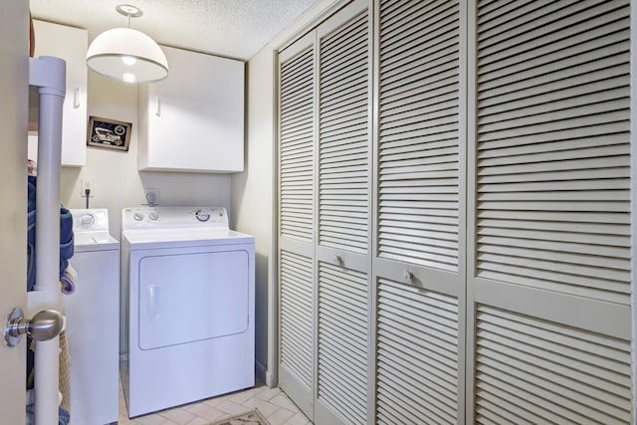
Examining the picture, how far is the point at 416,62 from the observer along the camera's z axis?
1437 millimetres

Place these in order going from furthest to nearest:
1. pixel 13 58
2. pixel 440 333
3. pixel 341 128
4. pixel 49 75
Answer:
pixel 341 128
pixel 440 333
pixel 49 75
pixel 13 58

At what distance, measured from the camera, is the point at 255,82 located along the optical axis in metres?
2.69

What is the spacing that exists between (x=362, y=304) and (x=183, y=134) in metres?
1.61

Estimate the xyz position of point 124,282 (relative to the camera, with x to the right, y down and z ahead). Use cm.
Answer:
(-125, 45, 250)

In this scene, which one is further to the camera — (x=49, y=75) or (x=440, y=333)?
(x=440, y=333)

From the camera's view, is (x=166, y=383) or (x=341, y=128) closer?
(x=341, y=128)

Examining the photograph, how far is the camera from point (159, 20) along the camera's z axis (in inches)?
84.9

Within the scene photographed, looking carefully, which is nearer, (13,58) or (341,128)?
(13,58)

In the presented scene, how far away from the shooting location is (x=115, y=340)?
2090mm

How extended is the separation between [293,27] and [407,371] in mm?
1869

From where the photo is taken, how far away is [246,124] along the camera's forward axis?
9.30 ft

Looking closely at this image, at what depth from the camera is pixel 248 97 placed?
2812mm

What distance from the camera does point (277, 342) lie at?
8.12 ft

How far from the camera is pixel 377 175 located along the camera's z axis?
5.33 ft

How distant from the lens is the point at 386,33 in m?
1.58

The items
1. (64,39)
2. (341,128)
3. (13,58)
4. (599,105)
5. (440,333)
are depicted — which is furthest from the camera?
(64,39)

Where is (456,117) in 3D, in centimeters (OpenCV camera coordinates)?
(45, -31, 128)

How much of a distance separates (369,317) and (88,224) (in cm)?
186

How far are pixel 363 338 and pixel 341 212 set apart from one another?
58 centimetres

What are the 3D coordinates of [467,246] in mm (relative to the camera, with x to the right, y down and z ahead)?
(474, 108, 1238)

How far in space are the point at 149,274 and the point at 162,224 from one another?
604 mm

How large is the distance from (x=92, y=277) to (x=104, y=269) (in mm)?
66
